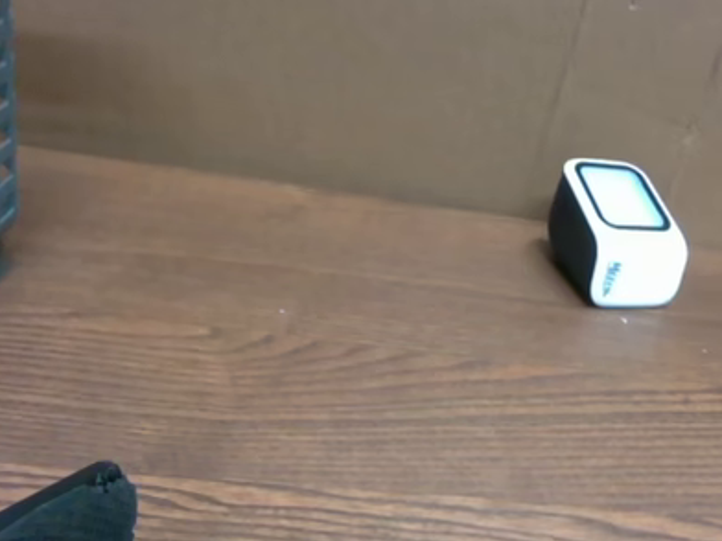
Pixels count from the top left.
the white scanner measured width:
117mm
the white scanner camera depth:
488mm
